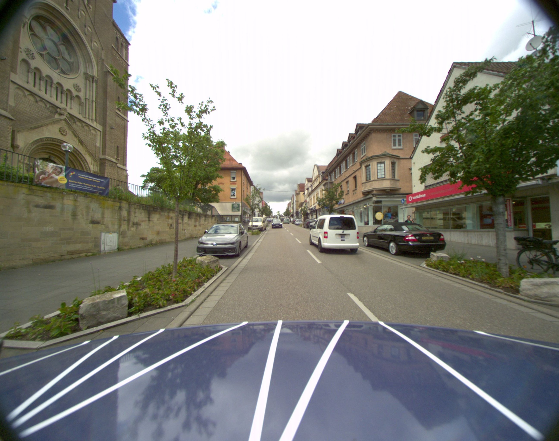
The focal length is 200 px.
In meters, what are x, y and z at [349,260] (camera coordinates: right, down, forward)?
(2.87, 1.56, 8.11)

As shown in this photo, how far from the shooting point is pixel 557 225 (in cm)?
750

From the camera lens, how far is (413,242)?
7671 mm

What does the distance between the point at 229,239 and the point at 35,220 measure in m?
6.22

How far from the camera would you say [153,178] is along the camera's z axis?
20.1 m

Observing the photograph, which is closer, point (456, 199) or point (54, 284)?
point (54, 284)

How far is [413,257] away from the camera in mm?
8508

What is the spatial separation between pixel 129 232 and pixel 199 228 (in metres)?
6.64

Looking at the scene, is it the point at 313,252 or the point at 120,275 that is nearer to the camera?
the point at 120,275

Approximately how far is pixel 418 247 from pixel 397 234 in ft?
3.59

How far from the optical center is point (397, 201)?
19364 mm

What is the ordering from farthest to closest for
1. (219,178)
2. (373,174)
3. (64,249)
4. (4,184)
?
(219,178) > (373,174) > (64,249) > (4,184)

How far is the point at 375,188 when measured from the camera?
1872cm

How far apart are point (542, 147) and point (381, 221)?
18.0 m

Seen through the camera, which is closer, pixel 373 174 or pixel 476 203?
pixel 476 203

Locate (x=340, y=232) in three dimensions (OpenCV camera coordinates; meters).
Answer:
(2.62, 0.44, 8.64)

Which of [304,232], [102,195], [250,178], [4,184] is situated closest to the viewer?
[4,184]

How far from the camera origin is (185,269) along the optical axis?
646 centimetres

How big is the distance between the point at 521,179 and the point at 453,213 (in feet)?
31.4

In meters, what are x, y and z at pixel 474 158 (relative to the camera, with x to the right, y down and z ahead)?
(4.57, -1.52, 4.63)

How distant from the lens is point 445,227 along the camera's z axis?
1433 centimetres

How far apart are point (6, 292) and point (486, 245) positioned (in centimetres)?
1925

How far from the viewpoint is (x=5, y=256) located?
227 inches
